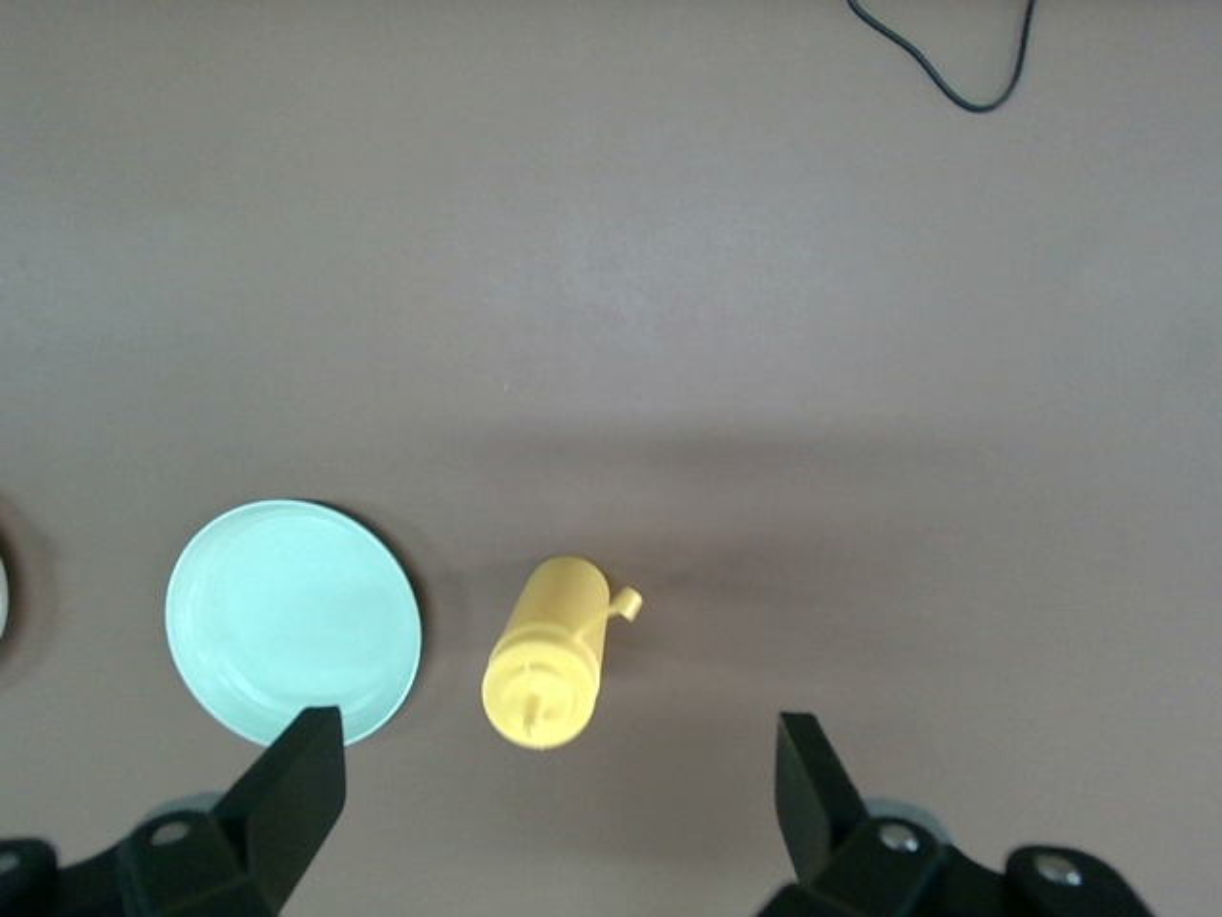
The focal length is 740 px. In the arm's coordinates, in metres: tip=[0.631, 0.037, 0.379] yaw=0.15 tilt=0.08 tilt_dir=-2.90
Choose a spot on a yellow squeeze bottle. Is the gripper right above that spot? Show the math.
Yellow squeeze bottle: pixel (545, 667)
Going straight down, the gripper lands at: (635, 479)
Offset right in the picture: about -0.044 m
Offset up in the picture: about -0.078 m
Picture right, in the arm's axes = (cos(yaw), sin(yaw)) = (cos(0.15), sin(0.15)) = (0.989, 0.149)
Picture up, in the arm's axes = (-sin(yaw), cos(yaw)) = (-0.149, 0.989)
Move = offset right * picture right + offset up * picture up = -0.044 * (0.989, 0.149) + (-0.078) * (-0.149, 0.989) = (-0.032, -0.084) m
Target = tip + move = (0.631, 0.037) + (-0.032, -0.084) = (0.599, -0.047) m
Length of the move = sqrt((-0.032)^2 + (-0.084)^2) = 0.090 m
Lined up (within 0.02 m)? 0.090 >= 0.02, so no
